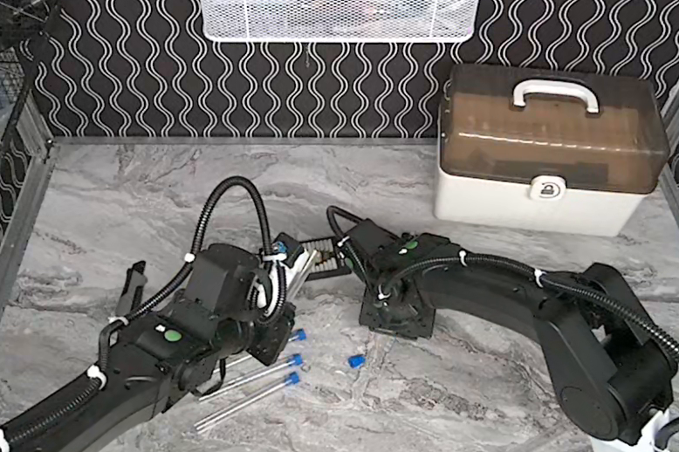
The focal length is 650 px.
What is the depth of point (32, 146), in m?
1.25
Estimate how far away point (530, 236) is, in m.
1.10
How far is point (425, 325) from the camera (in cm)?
88.8
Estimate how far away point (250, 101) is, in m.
1.21
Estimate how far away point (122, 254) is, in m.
1.07
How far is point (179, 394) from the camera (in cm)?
61.7
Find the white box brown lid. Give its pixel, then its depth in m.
(519, 148), 0.938 m
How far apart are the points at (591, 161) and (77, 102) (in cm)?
90.6
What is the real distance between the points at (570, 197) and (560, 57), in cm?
28.5
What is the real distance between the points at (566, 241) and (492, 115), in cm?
27.9
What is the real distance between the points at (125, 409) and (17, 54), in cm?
79.5
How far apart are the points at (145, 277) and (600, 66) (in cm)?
86.3
